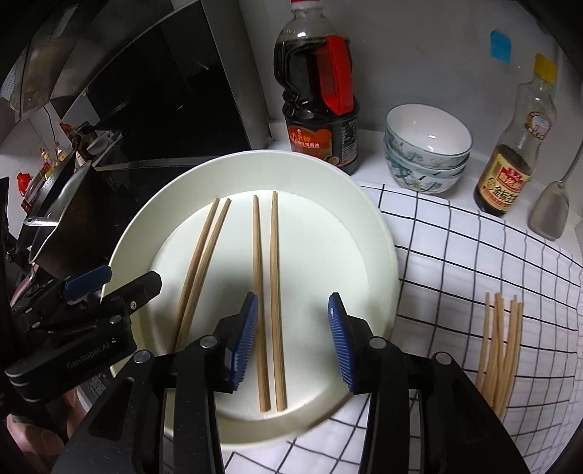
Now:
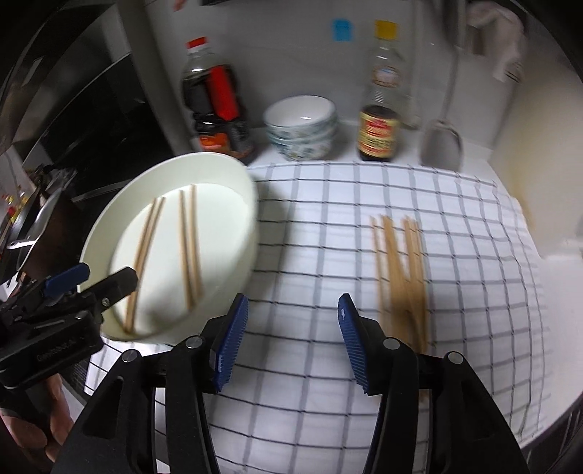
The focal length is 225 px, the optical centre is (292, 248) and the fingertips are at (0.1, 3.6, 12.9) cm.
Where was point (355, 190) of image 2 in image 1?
[474, 251]
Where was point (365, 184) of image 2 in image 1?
[484, 245]
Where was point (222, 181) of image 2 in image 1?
[322, 199]
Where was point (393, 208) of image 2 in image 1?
[504, 282]
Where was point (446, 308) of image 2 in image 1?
[518, 404]
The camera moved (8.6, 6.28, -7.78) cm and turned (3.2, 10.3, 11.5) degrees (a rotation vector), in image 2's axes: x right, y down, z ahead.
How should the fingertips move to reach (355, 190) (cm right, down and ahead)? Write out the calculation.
In image 1: (474, 251)
Lens distortion: too large to triangulate
Depth ~ 32.5 cm
Right of the camera ~ 9.5 cm
Down from the camera ~ -8.8 cm
Offset = (right, down, depth) - fingertips = (9.5, -8.8, 32.5) - (0.1, 3.6, 12.9) = (9.4, -12.4, 19.6) cm
Between the fingers? no
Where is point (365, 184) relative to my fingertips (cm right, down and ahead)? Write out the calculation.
In image 1: (484, 245)
Lens distortion: too large to triangulate
Depth ~ 32.5 cm
Right of the camera ~ 11.3 cm
Down from the camera ~ -9.9 cm
Offset = (right, down, depth) - fingertips = (11.3, -9.9, 32.5) - (0.1, 3.6, 12.9) = (11.2, -13.5, 19.6) cm
Between the fingers? no
